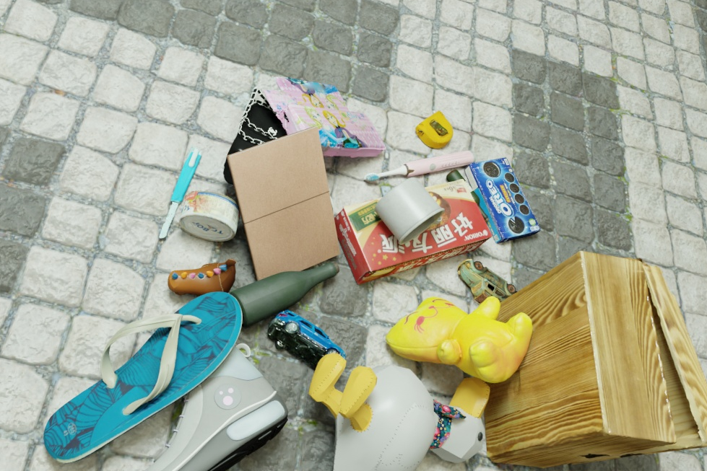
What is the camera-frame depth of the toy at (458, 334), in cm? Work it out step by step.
Edge pixels: (402, 317), (526, 354)
Physical span parallel to the image plane ≈ 18.6 cm
Span in pixels = √((526 - 402)² + (354 - 317)²) = 129 px
Focal length ≈ 660 px
Distance = focal length · physical span / span in pixels = 660 · 18.6 / 129 = 95.2 cm
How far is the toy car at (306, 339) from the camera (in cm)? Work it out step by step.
Edge pixels: (275, 315), (343, 357)
Physical span parallel to the image plane ≈ 11.3 cm
Span in pixels = √((343 - 275)² + (357 - 315)²) = 80 px
Distance = focal length · physical span / span in pixels = 660 · 11.3 / 80 = 93.2 cm
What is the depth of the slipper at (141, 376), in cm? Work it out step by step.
Edge pixels: (54, 458), (240, 305)
Physical span parallel to the image plane ≈ 30.3 cm
Span in pixels = √((240 - 54)² + (458 - 305)²) = 241 px
Distance = focal length · physical span / span in pixels = 660 · 30.3 / 241 = 83.0 cm
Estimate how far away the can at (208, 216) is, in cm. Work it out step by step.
Edge pixels: (179, 216), (239, 216)
Physical span parallel to the image plane ≈ 8.8 cm
Span in pixels = 239 - 179 = 60 px
Distance = focal length · physical span / span in pixels = 660 · 8.8 / 60 = 96.8 cm
